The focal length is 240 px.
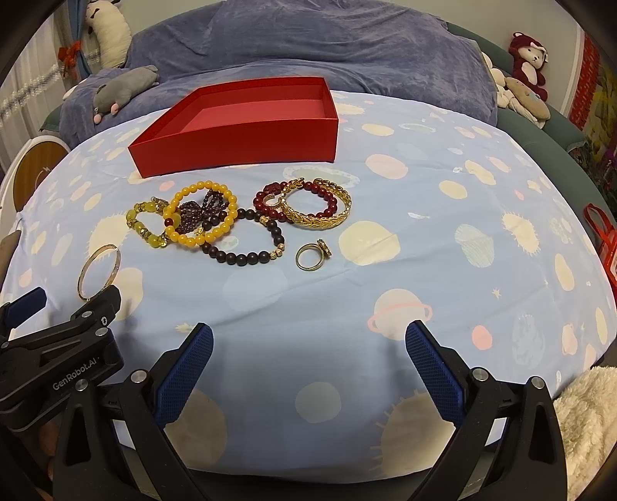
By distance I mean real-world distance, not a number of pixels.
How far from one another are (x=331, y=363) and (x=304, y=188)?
152 mm

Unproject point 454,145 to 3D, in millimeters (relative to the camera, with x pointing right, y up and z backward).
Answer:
(230, 182, -296)

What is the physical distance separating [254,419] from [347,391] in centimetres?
5.3

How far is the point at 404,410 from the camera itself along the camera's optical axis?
0.352 feet

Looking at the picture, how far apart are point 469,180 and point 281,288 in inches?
10.18

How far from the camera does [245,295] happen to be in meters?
0.150

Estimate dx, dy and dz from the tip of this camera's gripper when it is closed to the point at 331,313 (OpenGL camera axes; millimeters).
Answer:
(12, 4, -14)

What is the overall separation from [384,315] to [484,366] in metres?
0.083

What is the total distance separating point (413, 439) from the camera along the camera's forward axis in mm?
96

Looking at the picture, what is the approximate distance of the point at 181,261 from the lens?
16.5cm

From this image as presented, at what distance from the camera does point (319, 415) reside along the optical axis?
0.108 m

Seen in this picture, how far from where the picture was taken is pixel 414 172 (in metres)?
0.236

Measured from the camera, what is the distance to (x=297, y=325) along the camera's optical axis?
0.456 ft

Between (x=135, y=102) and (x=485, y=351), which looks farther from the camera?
(x=135, y=102)

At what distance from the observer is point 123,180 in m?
0.238

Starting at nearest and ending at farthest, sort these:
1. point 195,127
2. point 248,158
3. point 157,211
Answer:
point 157,211, point 248,158, point 195,127

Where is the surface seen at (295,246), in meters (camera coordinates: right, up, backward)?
(-0.010, 0.009, -0.173)

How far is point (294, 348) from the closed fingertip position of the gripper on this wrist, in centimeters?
1.7

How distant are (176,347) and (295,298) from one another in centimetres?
8.5

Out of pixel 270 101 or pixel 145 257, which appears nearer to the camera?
pixel 145 257

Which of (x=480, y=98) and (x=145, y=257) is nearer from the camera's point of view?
(x=145, y=257)

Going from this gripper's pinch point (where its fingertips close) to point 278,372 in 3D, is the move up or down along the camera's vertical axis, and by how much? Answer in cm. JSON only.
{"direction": "down", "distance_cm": 2.6}

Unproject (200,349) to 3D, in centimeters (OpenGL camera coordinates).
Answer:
(-5.0, -4.2, -9.7)

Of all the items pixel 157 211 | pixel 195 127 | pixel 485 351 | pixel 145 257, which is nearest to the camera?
pixel 485 351

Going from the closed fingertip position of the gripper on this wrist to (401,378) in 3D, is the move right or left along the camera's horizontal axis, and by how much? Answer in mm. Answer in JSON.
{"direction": "right", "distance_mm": 52}

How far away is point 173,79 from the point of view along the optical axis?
0.933 meters

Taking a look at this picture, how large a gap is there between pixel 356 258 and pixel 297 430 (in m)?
0.119
